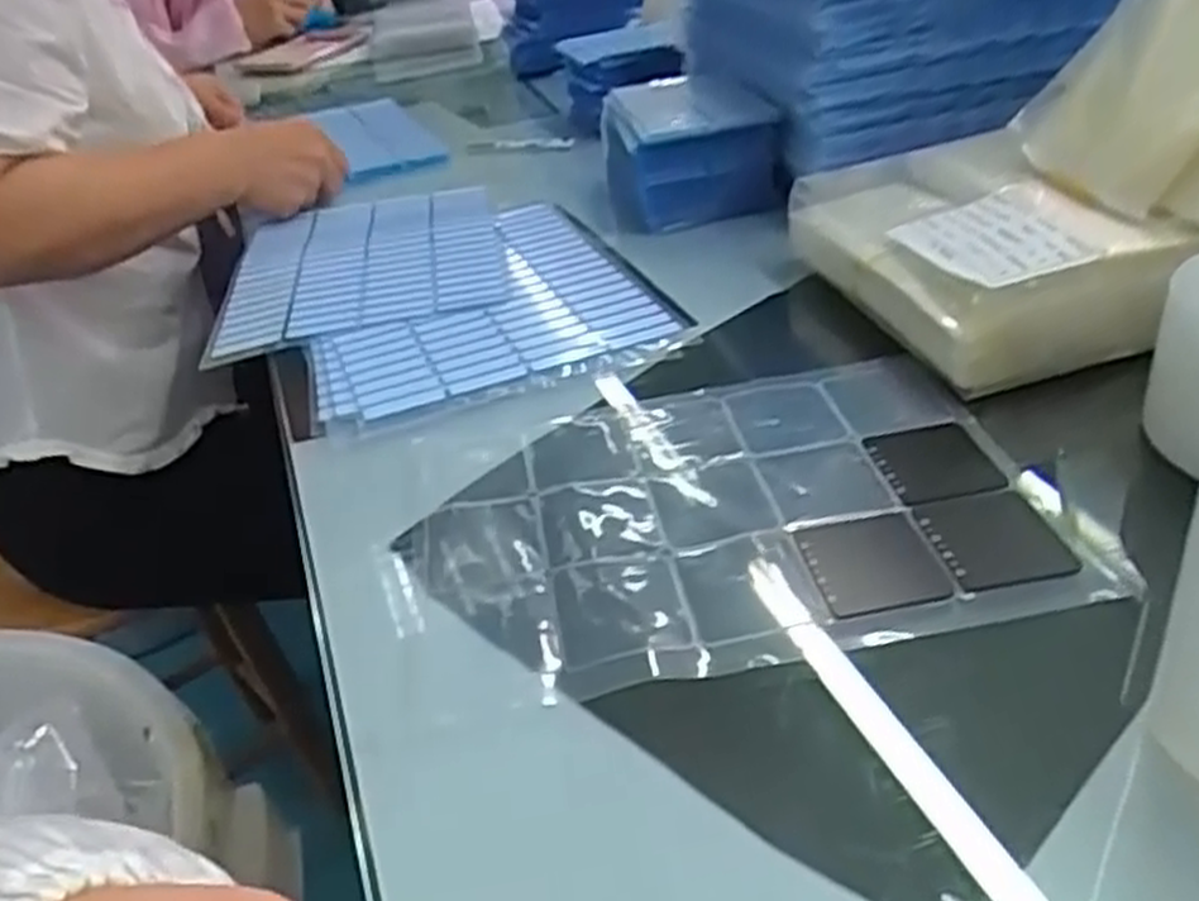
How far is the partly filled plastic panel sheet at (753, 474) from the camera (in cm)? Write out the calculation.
Edge pixels: (418, 585), (1122, 449)
Physical span ≈ 32.6 cm
Apparent span = √((1122 - 418)² + (585 - 449)²) = 717 px
Focal length ≈ 1020 px
Depth = focal length × physical span / apparent span = 1020 × 32.6 / 717 = 46.4 cm
